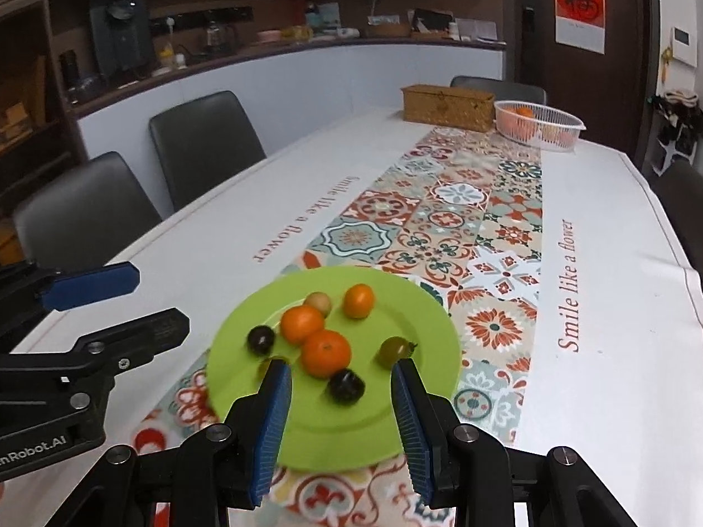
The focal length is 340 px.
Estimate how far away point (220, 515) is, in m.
0.05
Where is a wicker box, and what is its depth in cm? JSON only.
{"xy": [464, 109], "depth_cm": 80.4}
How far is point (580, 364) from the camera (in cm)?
26.0
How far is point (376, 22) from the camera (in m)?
1.70
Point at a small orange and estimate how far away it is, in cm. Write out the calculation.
Pixel: (325, 350)
Edges: (302, 366), (347, 340)
Apparent span = √((347 - 302)² + (366 - 340)²) = 52 px
True span ≈ 4.2 cm
Distance = focal length · true span / apparent span = 340 · 4.2 / 52 = 27.5 cm
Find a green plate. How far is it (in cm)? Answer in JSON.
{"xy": [328, 436], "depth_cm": 23.2}
